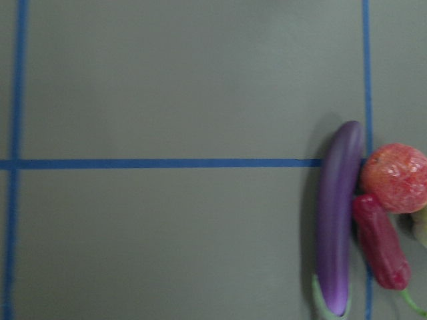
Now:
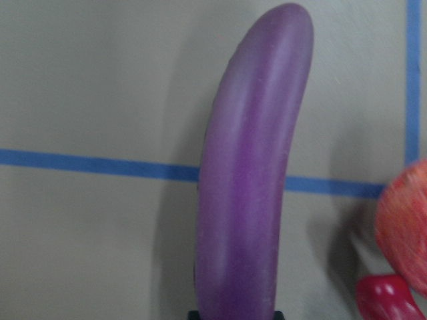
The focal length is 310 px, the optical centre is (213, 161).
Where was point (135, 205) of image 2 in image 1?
[145, 186]
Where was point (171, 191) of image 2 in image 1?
[170, 175]
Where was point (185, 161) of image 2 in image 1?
[179, 155]
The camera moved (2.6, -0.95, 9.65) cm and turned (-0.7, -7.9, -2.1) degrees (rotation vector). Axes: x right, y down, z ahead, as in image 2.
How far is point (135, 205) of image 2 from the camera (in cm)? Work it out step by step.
Same point in image 1: (145, 186)
Lens distortion: small
Corrected for the turn = (145, 186) rotated by (0.7, 7.9, 2.1) degrees = (188, 180)
Shift in x = 188 - 135 = 53 px
Pixels from centre = 188 - 213 = -25 px
Depth = (focal length * move right - pixels from centre * move ahead) / shift = (310 * 2.6 - (-25) * 9.65) / 53 = (806 - (-241.25)) / 53 = 1047.25 / 53 = 19.8 cm
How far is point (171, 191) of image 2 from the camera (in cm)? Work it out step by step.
Same point in image 1: (170, 175)
Lens distortion: small
Corrected for the turn = (170, 175) rotated by (0.7, 7.9, 2.1) degrees = (213, 170)
Shift in x = 213 - 171 = 42 px
Pixels from centre = 213 - 213 = 0 px
Depth = (focal length * move right - pixels from centre * move ahead) / shift = (310 * 2.6 - 0 * 9.65) / 42 = (806 - 0) / 42 = 806 / 42 = 19.2 cm
